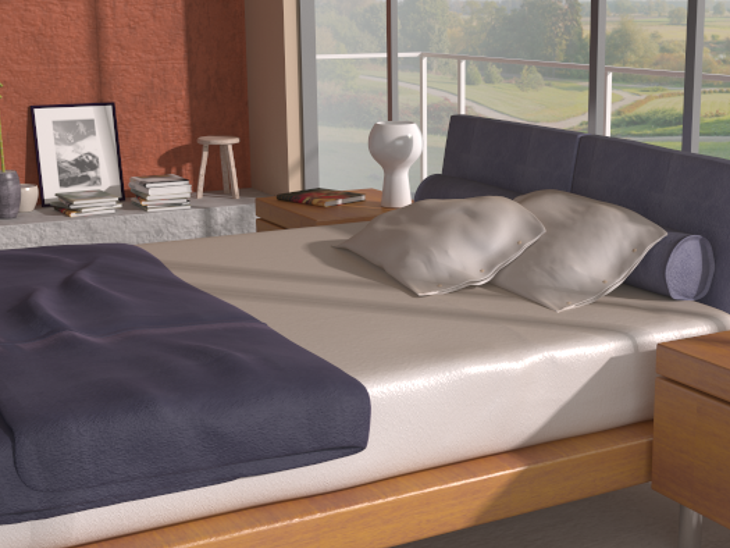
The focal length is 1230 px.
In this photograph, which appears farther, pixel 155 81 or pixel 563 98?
pixel 563 98

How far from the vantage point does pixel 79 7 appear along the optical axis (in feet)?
22.8

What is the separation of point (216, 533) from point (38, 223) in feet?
13.7

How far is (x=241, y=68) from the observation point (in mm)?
7416

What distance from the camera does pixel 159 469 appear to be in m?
2.54

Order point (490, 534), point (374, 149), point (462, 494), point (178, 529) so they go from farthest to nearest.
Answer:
point (374, 149), point (490, 534), point (462, 494), point (178, 529)

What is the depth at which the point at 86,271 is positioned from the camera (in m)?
3.69

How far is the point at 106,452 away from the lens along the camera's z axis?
2.48 metres

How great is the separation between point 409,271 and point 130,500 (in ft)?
4.36

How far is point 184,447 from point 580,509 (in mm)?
1336

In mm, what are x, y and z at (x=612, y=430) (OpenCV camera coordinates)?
(639, 404, 3144)

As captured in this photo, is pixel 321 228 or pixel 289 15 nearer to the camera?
pixel 321 228

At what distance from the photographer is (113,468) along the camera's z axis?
249cm

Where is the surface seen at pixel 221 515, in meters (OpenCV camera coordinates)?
(-0.31, 0.52, 2.69)

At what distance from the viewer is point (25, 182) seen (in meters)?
6.98

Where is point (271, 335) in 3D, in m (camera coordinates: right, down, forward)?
(-0.23, 0.15, 3.09)

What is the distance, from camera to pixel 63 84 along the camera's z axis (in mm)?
6975

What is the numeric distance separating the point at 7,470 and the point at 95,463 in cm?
16

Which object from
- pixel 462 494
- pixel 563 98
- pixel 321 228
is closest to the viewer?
pixel 462 494

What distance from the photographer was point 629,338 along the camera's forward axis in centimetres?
310

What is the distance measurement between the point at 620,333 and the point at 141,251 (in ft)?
5.71

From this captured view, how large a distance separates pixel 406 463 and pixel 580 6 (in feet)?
69.1

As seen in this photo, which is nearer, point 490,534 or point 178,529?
point 178,529
